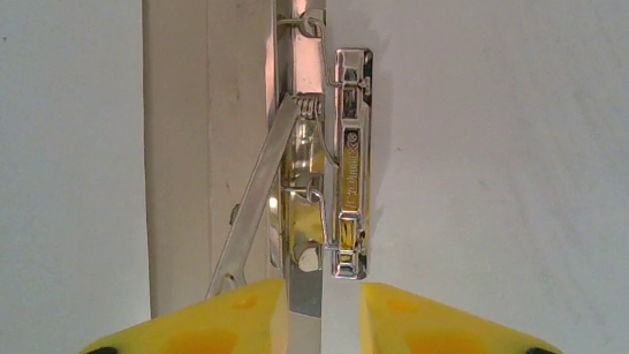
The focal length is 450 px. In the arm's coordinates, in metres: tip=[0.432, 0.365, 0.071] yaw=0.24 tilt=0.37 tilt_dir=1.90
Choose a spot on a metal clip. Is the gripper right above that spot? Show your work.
Metal clip: at (339, 148)
Where the gripper would land: (329, 241)
Offset right in the image ≈ 0.003 m
Offset up in the image ≈ 0.028 m
Image right, in the arm's axes = (cos(yaw), sin(yaw)) = (cos(0.24), sin(0.24)) = (0.971, 0.238)
Image up, in the arm's axes = (-sin(yaw), cos(yaw)) = (-0.238, 0.971)
Move = offset right × image right + offset up × image up = 0.003 × (0.971, 0.238) + 0.028 × (-0.238, 0.971) = (-0.004, 0.028) m
Goal = tip + move = (0.432, 0.365) + (-0.004, 0.028) = (0.428, 0.393) m
Distance to move = √((-0.004)² + 0.028²) = 0.028 m
Lined up (within 0.02 m)? 0.028 ≥ 0.02, so no
